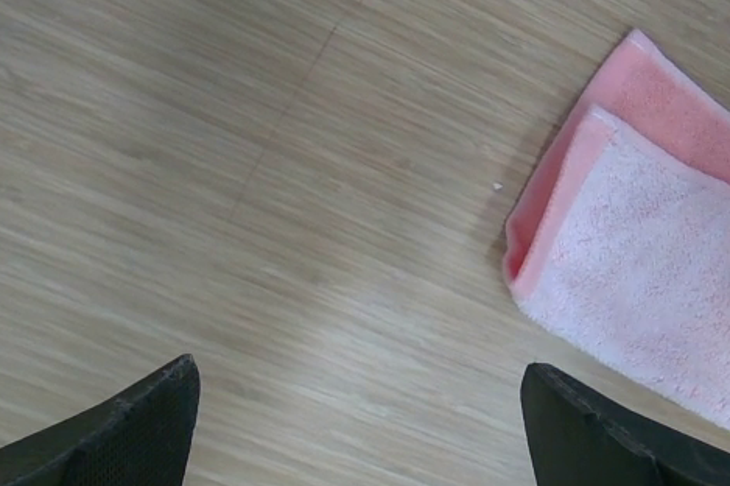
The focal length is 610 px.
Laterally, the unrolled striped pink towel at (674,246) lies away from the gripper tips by 15 centimetres right.
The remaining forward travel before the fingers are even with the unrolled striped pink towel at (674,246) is 13 centimetres.
